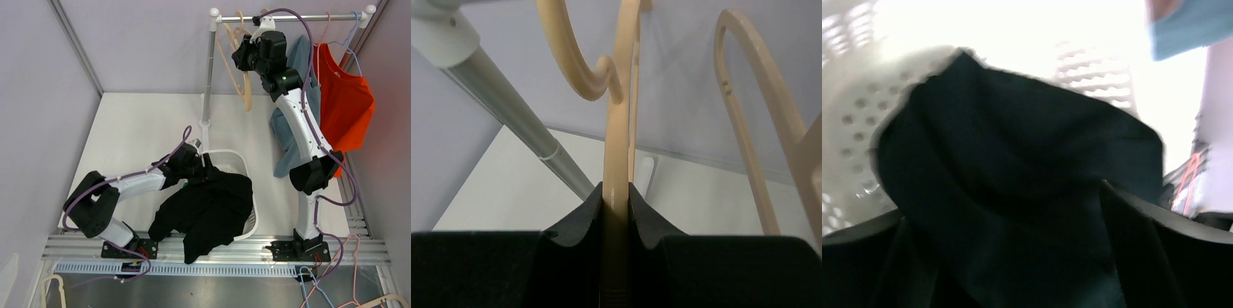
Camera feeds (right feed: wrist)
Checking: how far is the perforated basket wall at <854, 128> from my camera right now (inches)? 6.2
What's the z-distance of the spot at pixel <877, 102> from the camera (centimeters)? 16.7
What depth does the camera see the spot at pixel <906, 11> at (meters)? 0.142
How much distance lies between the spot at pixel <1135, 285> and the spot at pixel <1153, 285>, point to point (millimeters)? 16
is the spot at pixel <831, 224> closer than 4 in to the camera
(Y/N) N
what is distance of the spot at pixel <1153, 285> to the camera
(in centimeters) 8.5
